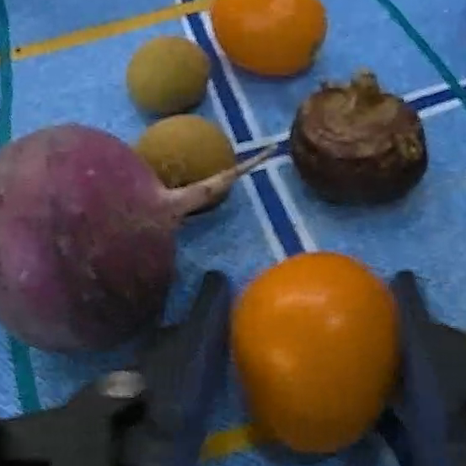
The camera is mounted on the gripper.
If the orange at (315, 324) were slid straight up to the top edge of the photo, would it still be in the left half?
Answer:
no
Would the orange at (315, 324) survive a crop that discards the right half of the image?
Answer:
no
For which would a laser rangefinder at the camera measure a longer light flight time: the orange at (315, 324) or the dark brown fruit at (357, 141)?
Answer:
the dark brown fruit
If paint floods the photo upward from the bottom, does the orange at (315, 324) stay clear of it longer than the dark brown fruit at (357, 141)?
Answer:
no
